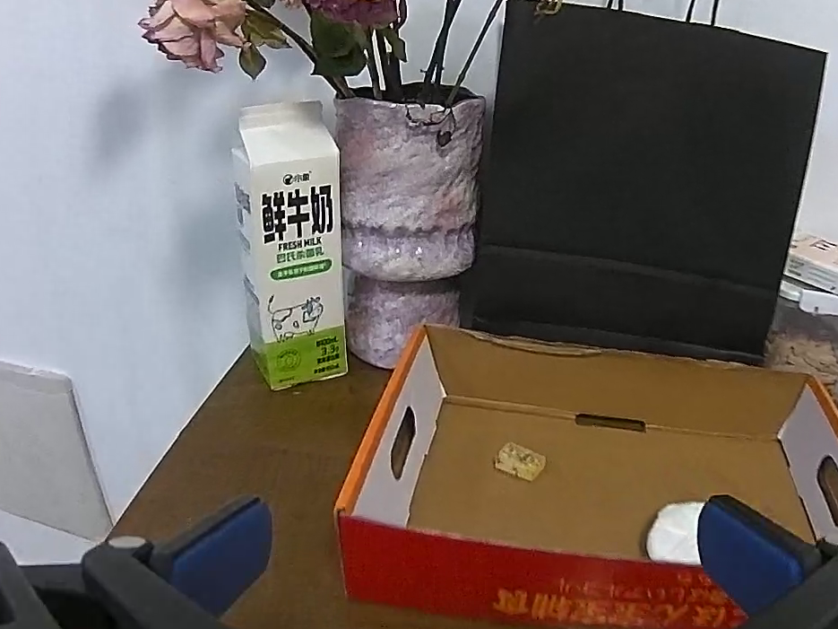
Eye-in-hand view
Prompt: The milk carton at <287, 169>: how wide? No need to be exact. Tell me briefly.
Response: The milk carton at <287, 169> has a width of 0.08 meters.

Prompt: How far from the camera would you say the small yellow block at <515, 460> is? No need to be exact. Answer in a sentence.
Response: The distance from the camera to the small yellow block at <515, 460> is 0.48 meters.

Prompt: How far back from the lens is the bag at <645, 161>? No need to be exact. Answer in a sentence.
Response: As far as I can tell, the bag at <645, 161> is 0.50 meters from the camera.

